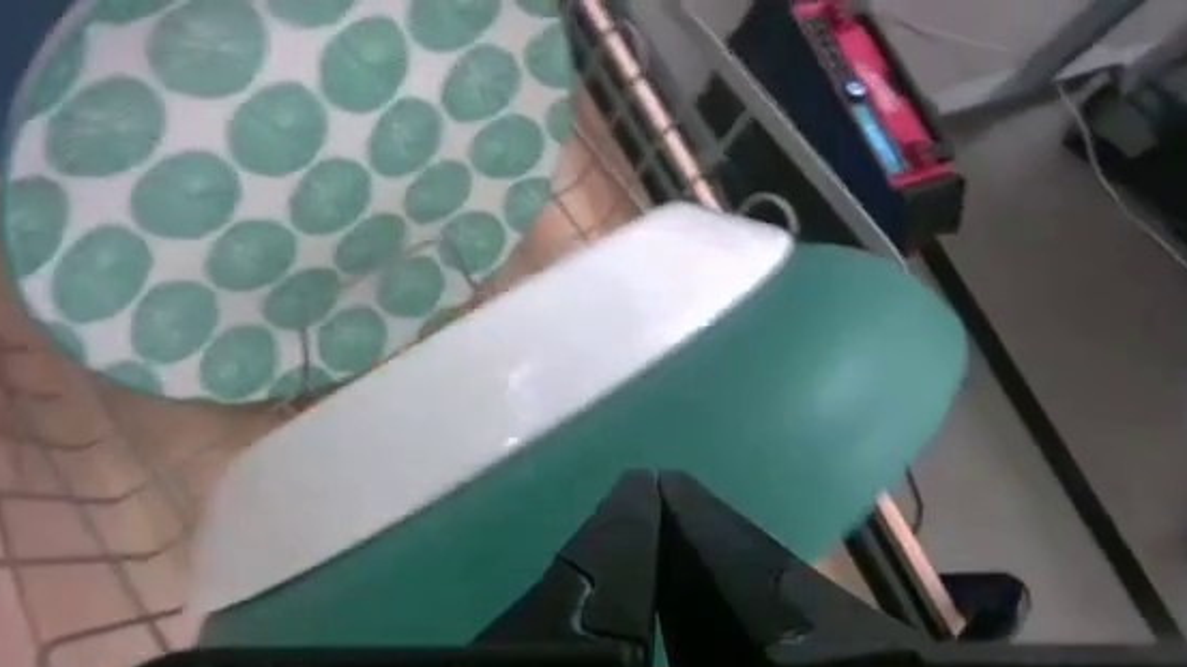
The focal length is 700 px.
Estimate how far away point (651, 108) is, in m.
0.418
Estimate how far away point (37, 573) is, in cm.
28.8
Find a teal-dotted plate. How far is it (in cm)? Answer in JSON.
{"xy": [284, 153], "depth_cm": 23.4}
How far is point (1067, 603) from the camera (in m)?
1.427
